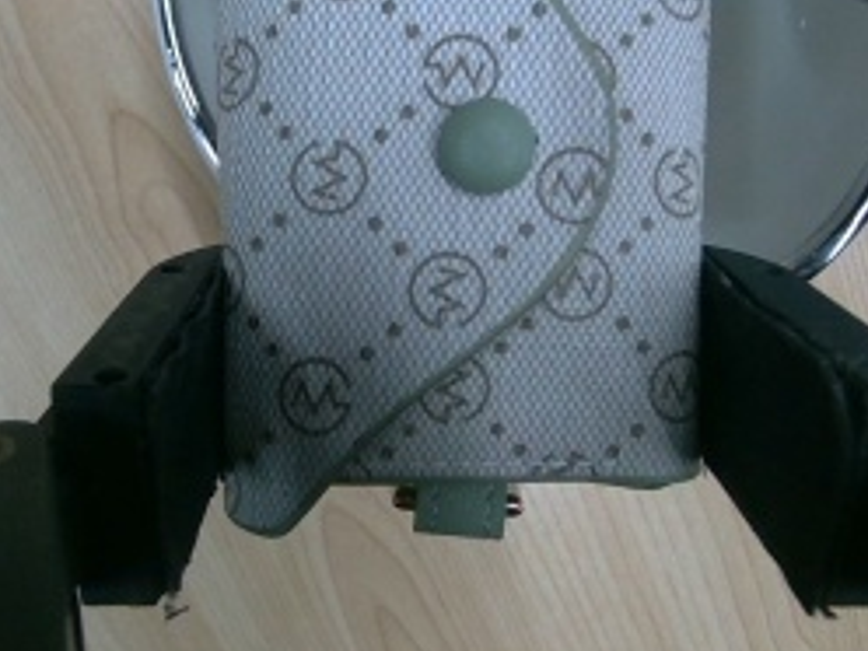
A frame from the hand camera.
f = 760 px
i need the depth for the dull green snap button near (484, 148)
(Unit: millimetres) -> 83
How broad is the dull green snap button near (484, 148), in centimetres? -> 1.1
